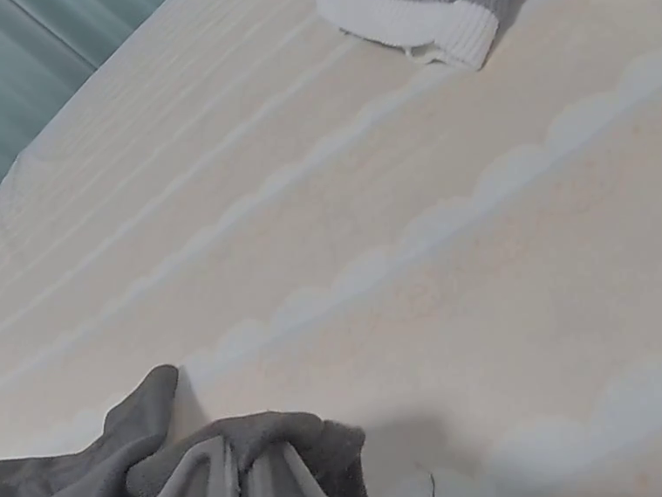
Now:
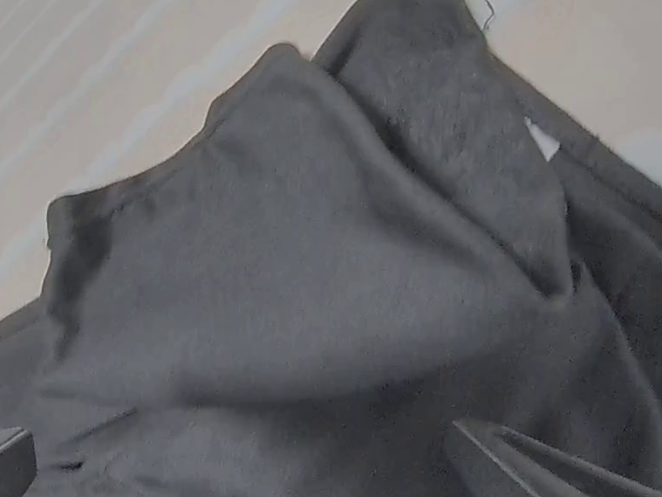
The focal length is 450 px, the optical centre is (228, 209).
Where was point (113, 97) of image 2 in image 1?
[108, 356]
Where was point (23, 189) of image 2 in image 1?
[42, 390]
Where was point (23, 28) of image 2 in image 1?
[98, 201]
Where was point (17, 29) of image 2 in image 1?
[96, 198]
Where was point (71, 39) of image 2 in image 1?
[114, 250]
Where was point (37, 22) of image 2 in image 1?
[107, 203]
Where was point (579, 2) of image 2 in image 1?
out of view
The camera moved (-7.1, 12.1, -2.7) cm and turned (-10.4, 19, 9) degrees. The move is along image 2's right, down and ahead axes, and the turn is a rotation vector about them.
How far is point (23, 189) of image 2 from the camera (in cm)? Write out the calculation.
Match in image 1: (42, 390)
Lens distortion: too large to triangulate
Depth ~ 27.6 cm
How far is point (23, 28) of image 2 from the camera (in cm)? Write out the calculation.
Match in image 1: (98, 201)
Lens distortion: too large to triangulate
Depth ~ 38.6 cm
